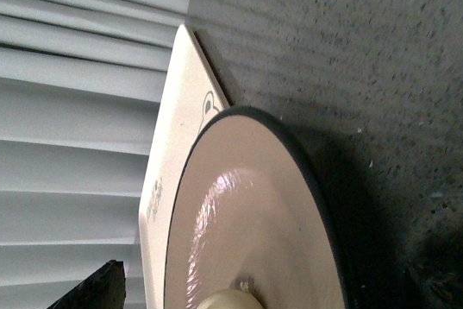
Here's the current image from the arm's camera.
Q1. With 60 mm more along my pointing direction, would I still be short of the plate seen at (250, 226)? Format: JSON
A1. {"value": true}

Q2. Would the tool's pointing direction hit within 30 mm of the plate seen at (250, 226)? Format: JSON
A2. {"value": false}

